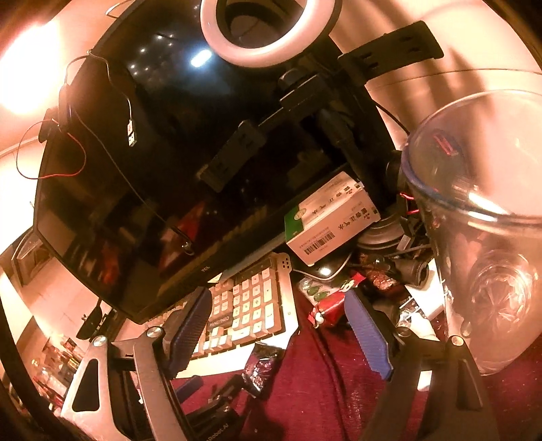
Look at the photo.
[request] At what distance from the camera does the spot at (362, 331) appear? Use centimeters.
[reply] Somewhere near 8.4 cm.
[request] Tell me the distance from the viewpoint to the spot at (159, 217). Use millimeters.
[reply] The camera is 295 mm from the spot at (159, 217).
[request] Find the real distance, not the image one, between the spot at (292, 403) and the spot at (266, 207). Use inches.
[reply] Straight line: 9.7 in.
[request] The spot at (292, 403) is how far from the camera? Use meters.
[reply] Around 0.147 m.
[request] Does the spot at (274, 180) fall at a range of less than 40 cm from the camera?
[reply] yes
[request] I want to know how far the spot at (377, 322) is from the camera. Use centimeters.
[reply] Looks like 7.7 cm.
